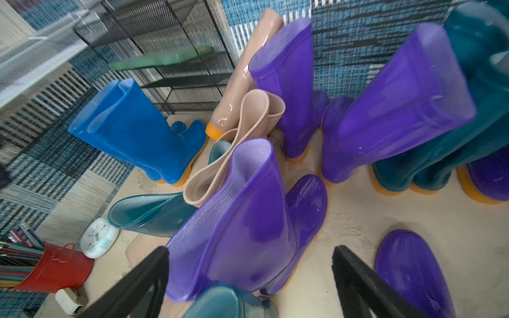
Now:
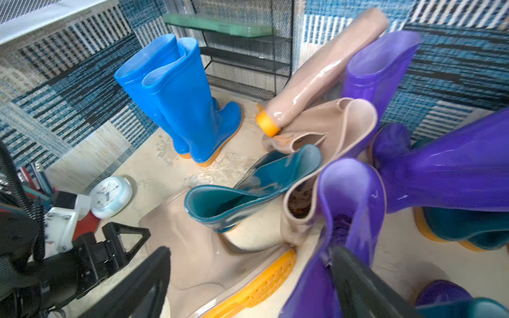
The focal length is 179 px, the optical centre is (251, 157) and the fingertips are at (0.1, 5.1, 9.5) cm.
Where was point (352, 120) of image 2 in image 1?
[247, 110]
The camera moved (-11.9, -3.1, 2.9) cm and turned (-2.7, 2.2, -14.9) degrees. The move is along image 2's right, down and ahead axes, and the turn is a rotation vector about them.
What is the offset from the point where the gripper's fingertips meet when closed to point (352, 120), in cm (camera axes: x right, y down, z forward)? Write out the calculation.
In image 1: (247, 110)
Lens distortion: small
With the camera's turn undone = (247, 110) rotated by (2.7, -2.2, 14.9) degrees = (254, 101)
Shift in x = 254 - 352 = -98 px
Pixels from centre = 254 - 251 = 3 px
Depth = (focal length * move right - pixels from centre * move ahead) / shift = (179 * (-11.9) - 3 * 2.9) / (-98) = (-2130.1 - 8.7) / (-98) = -2138.8 / (-98) = 21.8 cm
Right of the camera: about 12.3 cm
Down from the camera: about -4.2 cm
Offset = (right, down, depth) - fingertips = (12.3, -4.2, 21.8) - (0.1, 5.1, 9.5) = (12.2, -9.3, 12.3) cm
Between the fingers? no
